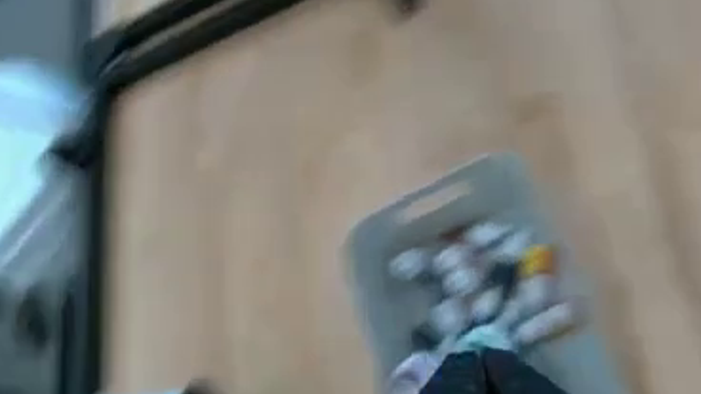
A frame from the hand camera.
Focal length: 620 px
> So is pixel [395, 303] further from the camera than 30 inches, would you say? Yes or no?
No
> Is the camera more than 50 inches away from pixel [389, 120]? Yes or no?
No
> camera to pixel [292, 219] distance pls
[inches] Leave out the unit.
22.8
